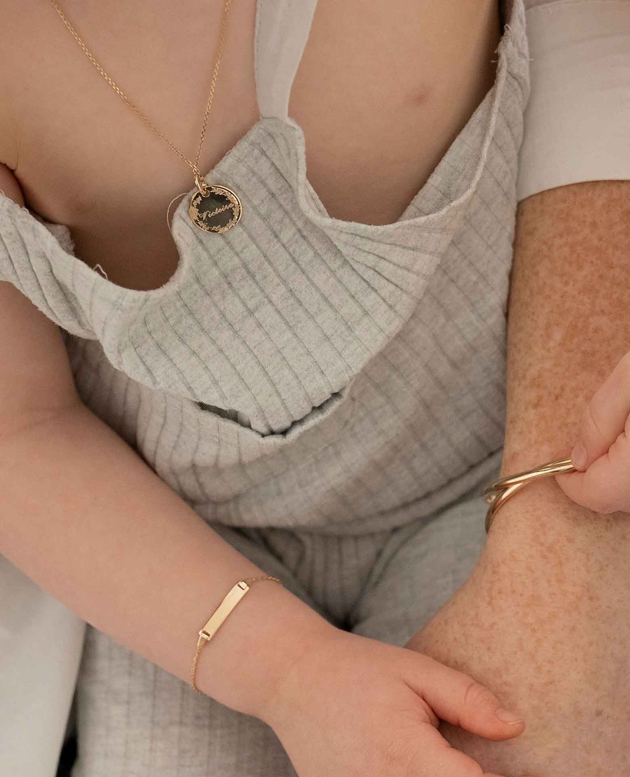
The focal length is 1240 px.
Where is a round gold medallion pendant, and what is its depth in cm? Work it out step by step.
Position in the image: (215, 209)
Edge pixels: (189, 213), (242, 206)
Size in the image = √((242 - 189)² + (213 - 206)²) = 53 px
Actual size ≈ 1.7 cm
Depth = focal length · actual size / size in the image = 1240 · 1.7 / 53 = 39.8 cm
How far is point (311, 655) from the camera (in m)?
0.416
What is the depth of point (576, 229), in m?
0.447
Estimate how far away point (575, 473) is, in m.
0.406
